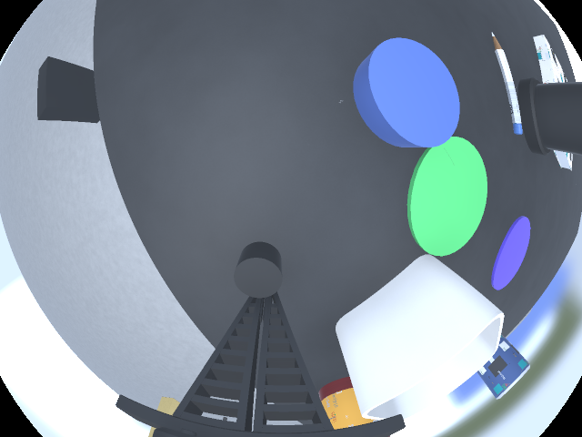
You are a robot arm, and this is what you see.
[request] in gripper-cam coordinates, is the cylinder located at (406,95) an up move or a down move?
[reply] up
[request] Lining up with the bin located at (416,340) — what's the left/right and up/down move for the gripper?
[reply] 8.1cm to the right, 0.8cm down
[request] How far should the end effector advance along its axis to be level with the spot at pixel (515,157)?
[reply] 1.7cm
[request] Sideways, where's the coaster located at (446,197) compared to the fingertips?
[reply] 12.0cm to the right
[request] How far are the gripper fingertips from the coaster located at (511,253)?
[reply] 26.9cm
